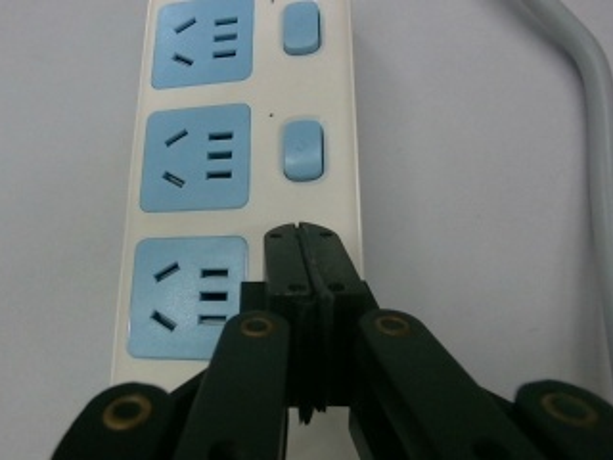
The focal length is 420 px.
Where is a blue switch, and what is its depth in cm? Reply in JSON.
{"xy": [301, 146], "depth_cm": 12.0}
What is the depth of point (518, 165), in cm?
13.6
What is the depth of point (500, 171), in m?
0.14
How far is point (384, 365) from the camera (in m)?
0.06
